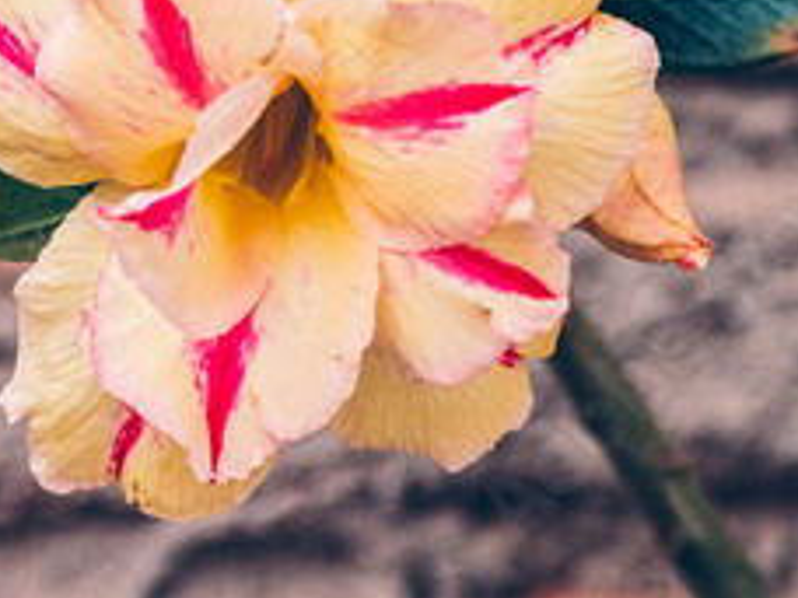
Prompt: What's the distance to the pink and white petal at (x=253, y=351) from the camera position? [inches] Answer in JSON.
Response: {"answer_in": 8.5}

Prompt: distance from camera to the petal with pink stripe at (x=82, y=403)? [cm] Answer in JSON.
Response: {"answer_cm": 22.3}

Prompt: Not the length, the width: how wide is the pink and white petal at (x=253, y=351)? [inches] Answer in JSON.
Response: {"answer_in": 1.0}

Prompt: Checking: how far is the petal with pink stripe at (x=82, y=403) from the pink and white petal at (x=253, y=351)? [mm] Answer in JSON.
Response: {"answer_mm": 19}

